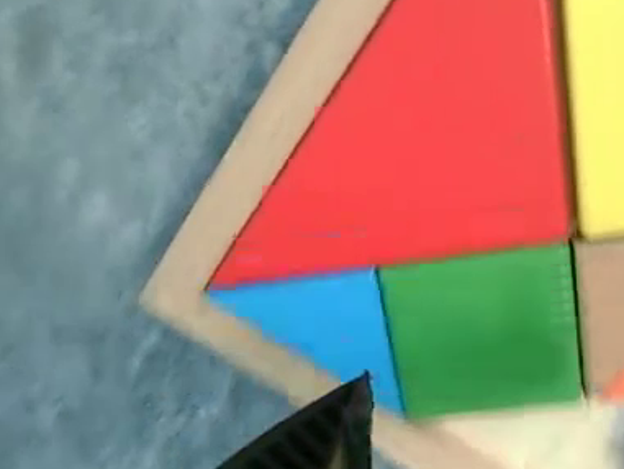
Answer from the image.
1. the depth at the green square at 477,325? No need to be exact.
about 14 centimeters
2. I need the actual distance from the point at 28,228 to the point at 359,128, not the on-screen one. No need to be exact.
about 7 centimeters
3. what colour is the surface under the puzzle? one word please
blue
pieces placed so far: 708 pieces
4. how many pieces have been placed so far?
708 pieces have been placed so far.
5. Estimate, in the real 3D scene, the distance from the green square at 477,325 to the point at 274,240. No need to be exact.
about 4 centimeters
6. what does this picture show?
a close-up of brightly coloured flat shapes fitted into a wooden frame on a mottled surface, with a dark gripper tip at the bottom edge.
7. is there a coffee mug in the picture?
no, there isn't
